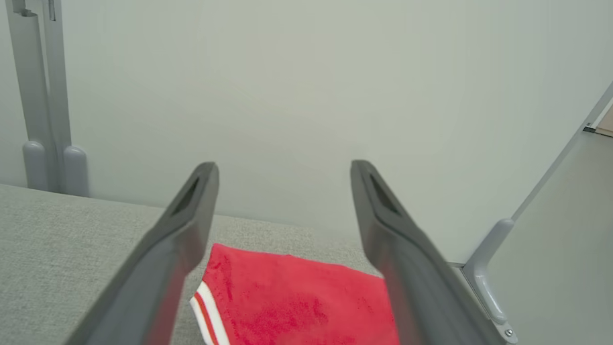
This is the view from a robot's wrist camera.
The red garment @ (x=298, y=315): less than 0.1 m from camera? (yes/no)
No
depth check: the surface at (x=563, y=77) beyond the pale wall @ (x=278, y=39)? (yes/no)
Yes
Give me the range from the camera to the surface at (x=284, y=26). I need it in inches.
About 20.1 in
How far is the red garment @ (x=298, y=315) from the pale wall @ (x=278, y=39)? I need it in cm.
About 42.8 cm
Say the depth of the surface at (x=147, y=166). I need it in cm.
About 61.9 cm
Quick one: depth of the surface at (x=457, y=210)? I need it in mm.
About 815 mm
